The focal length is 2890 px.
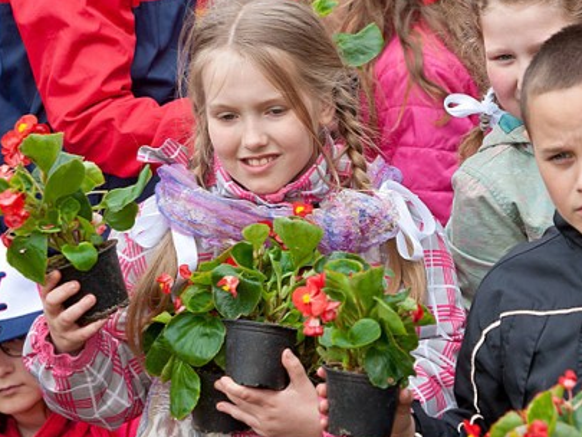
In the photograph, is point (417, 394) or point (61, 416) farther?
point (61, 416)

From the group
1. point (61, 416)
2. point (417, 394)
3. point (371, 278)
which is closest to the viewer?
point (371, 278)

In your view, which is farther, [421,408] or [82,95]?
[82,95]

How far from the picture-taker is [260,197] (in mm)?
6606

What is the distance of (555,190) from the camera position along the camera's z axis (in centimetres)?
566

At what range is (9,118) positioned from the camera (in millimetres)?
8607

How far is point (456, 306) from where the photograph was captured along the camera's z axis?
263 inches

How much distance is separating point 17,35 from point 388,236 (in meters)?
2.29

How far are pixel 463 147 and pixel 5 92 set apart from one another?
5.53 feet

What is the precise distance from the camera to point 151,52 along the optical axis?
328 inches

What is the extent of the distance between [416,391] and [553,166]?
870 millimetres

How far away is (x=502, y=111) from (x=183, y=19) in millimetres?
1658

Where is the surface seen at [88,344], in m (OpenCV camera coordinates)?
(-0.45, 0.28, 6.47)

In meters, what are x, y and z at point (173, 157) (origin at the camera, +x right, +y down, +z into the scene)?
(-0.28, -0.15, 6.97)

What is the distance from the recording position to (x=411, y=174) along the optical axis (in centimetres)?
788

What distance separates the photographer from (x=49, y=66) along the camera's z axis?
8.10 metres

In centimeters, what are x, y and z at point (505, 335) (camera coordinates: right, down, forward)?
(43, 24, 583)

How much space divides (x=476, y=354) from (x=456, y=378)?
0.20 m

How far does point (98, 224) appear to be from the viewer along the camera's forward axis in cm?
621

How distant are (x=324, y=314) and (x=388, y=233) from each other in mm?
1033

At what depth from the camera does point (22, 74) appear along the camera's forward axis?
8498mm

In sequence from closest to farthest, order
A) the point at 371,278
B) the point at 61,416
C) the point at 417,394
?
the point at 371,278 < the point at 417,394 < the point at 61,416
